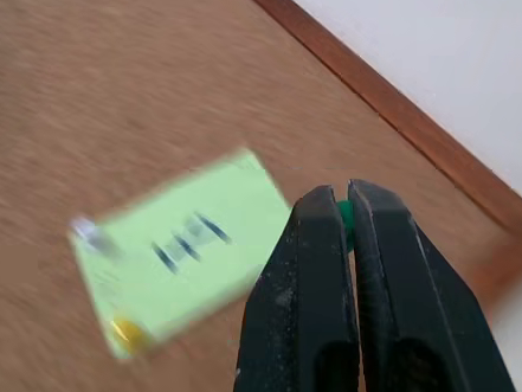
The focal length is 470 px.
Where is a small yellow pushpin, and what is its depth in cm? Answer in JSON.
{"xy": [133, 339], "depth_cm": 15.0}
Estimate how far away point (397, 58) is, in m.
0.249
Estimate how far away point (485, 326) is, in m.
0.063
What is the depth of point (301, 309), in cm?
6.2
